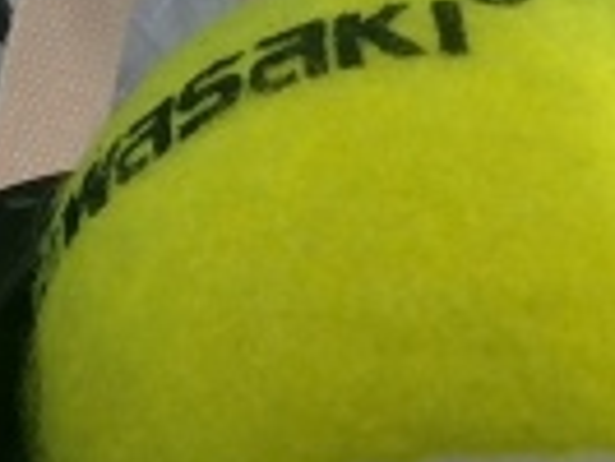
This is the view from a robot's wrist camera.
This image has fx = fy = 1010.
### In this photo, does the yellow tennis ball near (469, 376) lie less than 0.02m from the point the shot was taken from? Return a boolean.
false

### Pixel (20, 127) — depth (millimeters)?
Pixel (20, 127) sits about 191mm away.

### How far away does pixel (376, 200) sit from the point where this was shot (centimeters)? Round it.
Pixel (376, 200) sits about 6cm away.

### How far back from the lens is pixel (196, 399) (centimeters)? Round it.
Approximately 6cm.

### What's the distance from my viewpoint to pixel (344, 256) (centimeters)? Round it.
I'd say 6cm.

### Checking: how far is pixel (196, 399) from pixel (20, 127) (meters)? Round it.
About 0.14m, straight-line.

